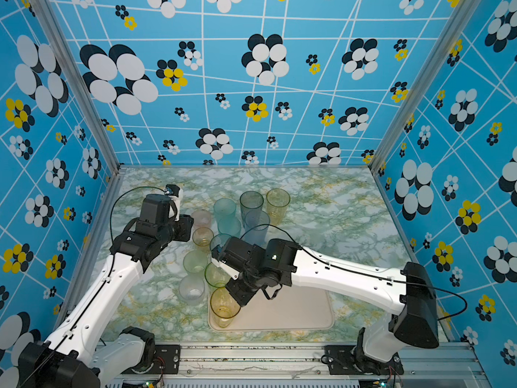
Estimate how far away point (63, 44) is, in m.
0.837
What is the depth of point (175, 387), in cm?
71.6
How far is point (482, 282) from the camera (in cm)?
73.4
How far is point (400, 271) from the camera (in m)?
0.447
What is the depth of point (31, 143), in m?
0.748
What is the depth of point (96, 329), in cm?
43.7
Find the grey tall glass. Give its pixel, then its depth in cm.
(255, 200), 94.7 cm
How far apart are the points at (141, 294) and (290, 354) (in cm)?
48.9
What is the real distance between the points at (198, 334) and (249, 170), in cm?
68.8
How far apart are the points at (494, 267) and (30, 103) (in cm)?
132.0
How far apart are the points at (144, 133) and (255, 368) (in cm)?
93.1
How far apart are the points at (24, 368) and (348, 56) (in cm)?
110.4
